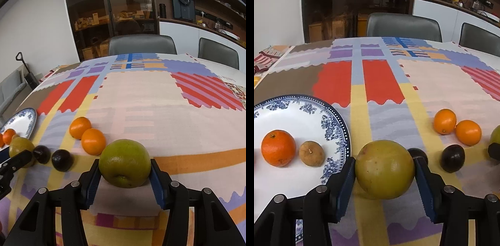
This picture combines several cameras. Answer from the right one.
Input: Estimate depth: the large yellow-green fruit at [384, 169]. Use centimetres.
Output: 10cm
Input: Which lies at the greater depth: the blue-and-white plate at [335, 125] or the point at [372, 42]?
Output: the point at [372, 42]
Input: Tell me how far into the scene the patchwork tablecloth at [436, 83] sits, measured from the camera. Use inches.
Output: 11in
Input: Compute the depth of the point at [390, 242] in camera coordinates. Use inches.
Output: 4in
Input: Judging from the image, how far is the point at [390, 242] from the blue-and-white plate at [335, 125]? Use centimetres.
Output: 14cm
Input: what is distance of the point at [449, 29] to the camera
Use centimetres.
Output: 96cm
